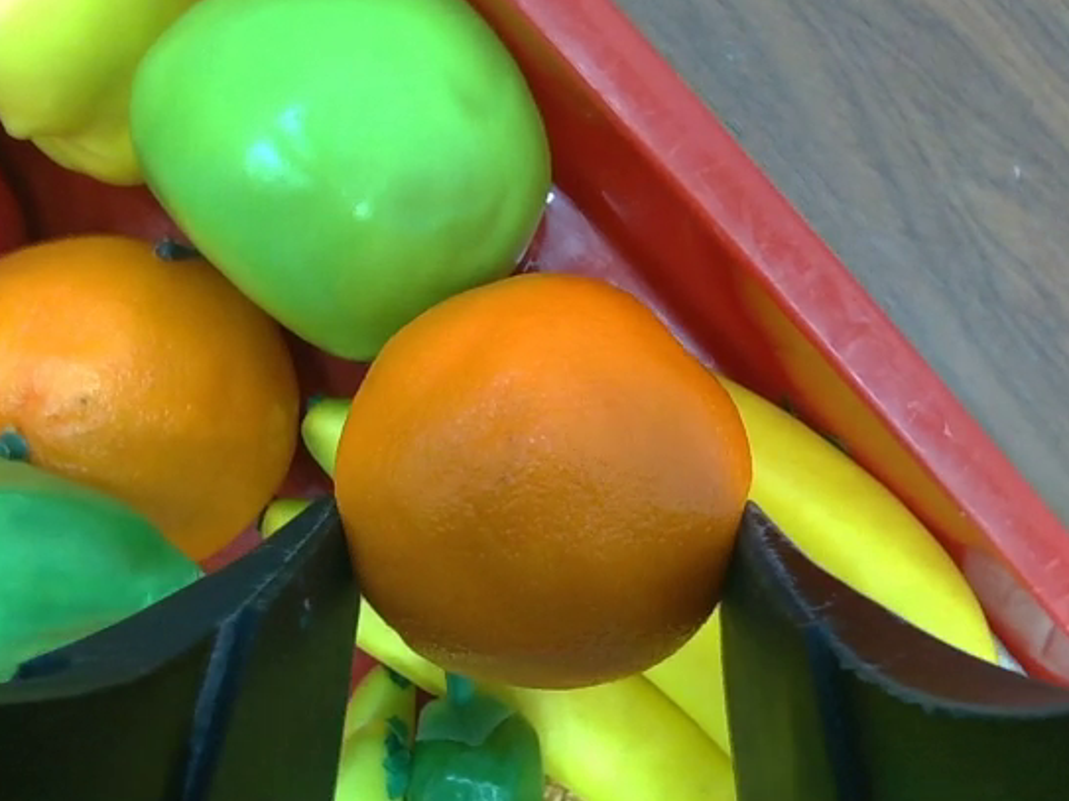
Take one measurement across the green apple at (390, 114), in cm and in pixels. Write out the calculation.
Real size ≈ 6.9 cm
Edges: (189, 238), (503, 45)
Size in pixels = sqrt((503 - 189)^2 + (238 - 45)^2) = 369 px
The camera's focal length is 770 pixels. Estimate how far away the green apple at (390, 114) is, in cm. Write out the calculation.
Distance from the camera = focal length * real size / size in pixels = 770 * 6.9 / 369 = 14.4 cm
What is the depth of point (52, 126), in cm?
14.7
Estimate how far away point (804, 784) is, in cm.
8.7
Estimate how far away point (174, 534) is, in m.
0.157
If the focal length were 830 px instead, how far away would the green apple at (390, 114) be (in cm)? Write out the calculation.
Distance from the camera = focal length * real size / size in pixels = 830 * 6.9 / 369 = 15.5 cm
